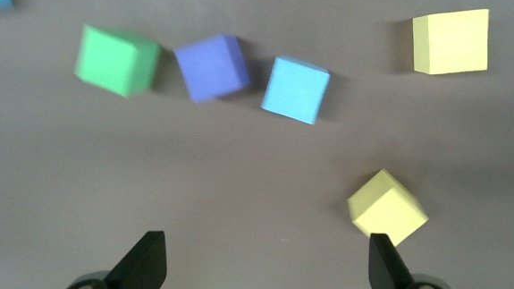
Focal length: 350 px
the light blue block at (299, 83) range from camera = 37.9 centimeters
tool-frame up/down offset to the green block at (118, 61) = 10.9 centimeters up
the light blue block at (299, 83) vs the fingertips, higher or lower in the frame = higher
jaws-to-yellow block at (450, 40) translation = 17.7 centimeters right, 12.8 centimeters up and 20.6 centimeters forward
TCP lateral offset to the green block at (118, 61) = 18.3 centimeters left
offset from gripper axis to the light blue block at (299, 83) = 2.1 centimeters right and 8.4 centimeters up
